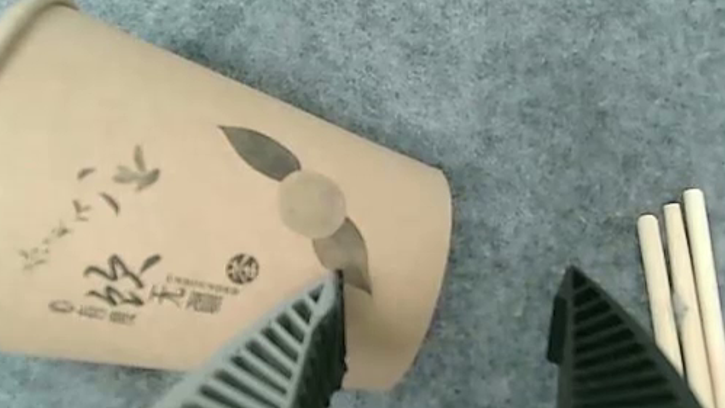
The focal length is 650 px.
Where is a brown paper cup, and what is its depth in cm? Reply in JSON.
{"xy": [144, 199], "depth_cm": 12.0}
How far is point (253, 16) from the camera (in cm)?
19.8
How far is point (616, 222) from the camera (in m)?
0.199
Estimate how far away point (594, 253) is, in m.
0.196
